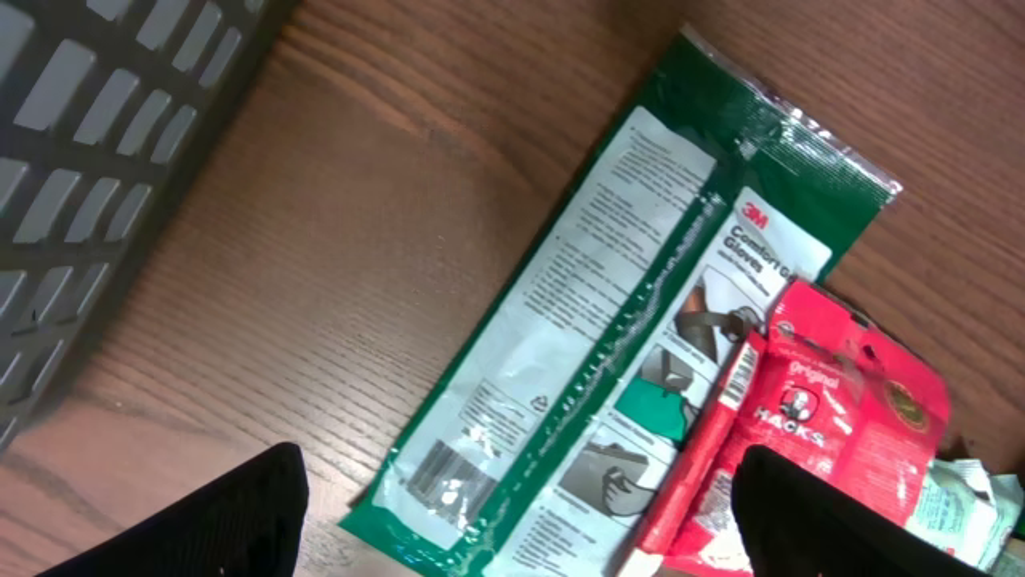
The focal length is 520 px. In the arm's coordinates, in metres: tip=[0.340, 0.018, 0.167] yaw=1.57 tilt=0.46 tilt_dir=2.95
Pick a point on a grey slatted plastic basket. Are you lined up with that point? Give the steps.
Grey slatted plastic basket: at (125, 71)
Where the gripper would land: (482, 354)
Offset right in the picture ~ -0.113 m
Offset up in the picture ~ 0.098 m
Picture right, in the arm's axes = (cos(yaw), sin(yaw)) = (cos(1.57), sin(1.57)) = (0.001, 1.000)
Picture up, in the arm's axes = (-sin(yaw), cos(yaw)) = (-1.000, 0.001)
Move = offset right * picture right + offset up * picture up = -0.113 * (0.001, 1.000) + 0.098 * (-1.000, 0.001) = (-0.098, -0.113) m
New position = tip + move = (0.340, 0.018) + (-0.098, -0.113) = (0.242, -0.095) m
Distance to move = sqrt((-0.098)**2 + (-0.113)**2) = 0.150 m
Lined up (within 0.02 m)? 0.150 >= 0.02, so no
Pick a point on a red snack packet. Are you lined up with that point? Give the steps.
Red snack packet: at (844, 409)
Where the gripper would land: (482, 354)
Offset right in the picture ~ 0.173 m
Offset up in the picture ~ -0.023 m
Picture right, in the arm's axes = (cos(yaw), sin(yaw)) = (cos(1.57), sin(1.57)) = (0.001, 1.000)
Picture up, in the arm's axes = (-sin(yaw), cos(yaw)) = (-1.000, 0.001)
Move = offset right * picture right + offset up * picture up = 0.173 * (0.001, 1.000) + (-0.023) * (-1.000, 0.001) = (0.023, 0.173) m
New position = tip + move = (0.340, 0.018) + (0.023, 0.173) = (0.363, 0.191) m
Distance to move = sqrt(0.023**2 + 0.173**2) = 0.175 m
Lined up (within 0.02 m)? 0.175 >= 0.02, so no
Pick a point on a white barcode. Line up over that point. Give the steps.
White barcode: at (450, 486)
Where the gripper would land: (482, 354)
Offset right in the picture ~ -0.014 m
Offset up in the picture ~ -0.065 m
Picture right, in the arm's axes = (cos(yaw), sin(yaw)) = (cos(1.57), sin(1.57)) = (0.001, 1.000)
Picture up, in the arm's axes = (-sin(yaw), cos(yaw)) = (-1.000, 0.001)
Move = offset right * picture right + offset up * picture up = -0.014 * (0.001, 1.000) + (-0.065) * (-1.000, 0.001) = (0.065, -0.014) m
New position = tip + move = (0.340, 0.018) + (0.065, -0.014) = (0.405, 0.004) m
Distance to move = sqrt(0.065**2 + (-0.014)**2) = 0.066 m
Lined up already (within 0.02 m)? 0.066 >= 0.02, so no
